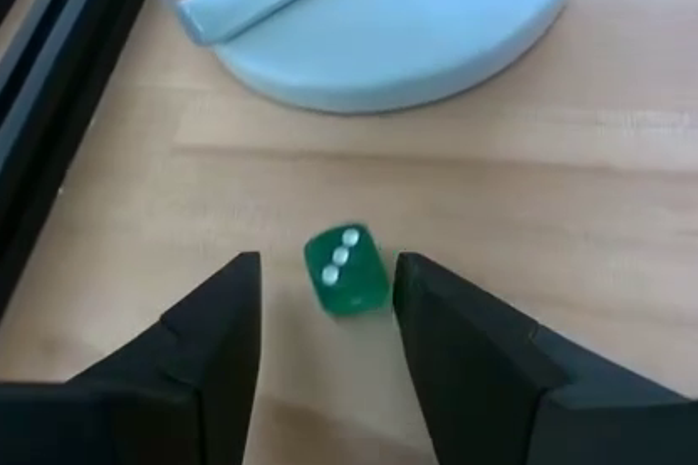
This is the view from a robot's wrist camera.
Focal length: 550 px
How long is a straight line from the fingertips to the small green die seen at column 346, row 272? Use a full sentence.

The small green die seen at column 346, row 272 lies roughly 4mm from the fingertips.

